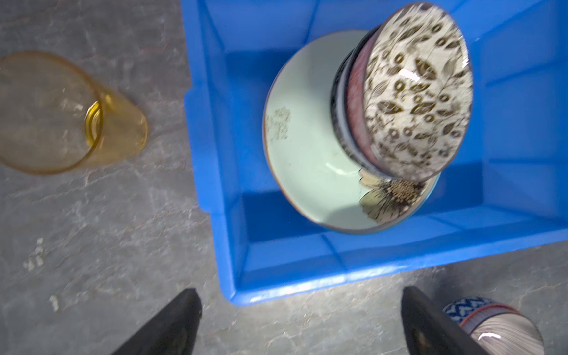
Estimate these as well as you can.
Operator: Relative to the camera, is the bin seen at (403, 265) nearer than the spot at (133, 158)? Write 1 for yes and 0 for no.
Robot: 1
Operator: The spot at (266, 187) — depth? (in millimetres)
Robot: 274 mm
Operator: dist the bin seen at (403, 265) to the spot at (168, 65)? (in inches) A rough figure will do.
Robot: 12 in
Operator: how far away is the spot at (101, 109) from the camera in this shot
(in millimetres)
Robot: 174 mm
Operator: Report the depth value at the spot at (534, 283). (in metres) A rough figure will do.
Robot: 0.33 m
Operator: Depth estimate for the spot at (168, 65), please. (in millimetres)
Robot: 261 mm
